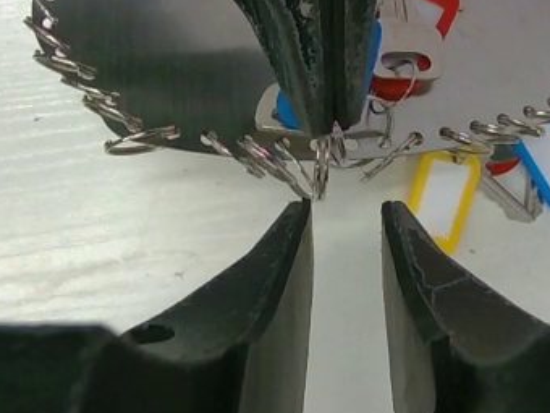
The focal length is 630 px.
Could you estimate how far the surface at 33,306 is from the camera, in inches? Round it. Around 9 in.
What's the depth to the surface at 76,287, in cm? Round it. Around 23 cm.
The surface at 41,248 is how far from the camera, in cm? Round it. Around 22 cm.
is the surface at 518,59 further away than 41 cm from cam No.
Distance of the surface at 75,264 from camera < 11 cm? No.
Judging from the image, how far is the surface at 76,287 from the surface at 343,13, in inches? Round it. Around 6 in.
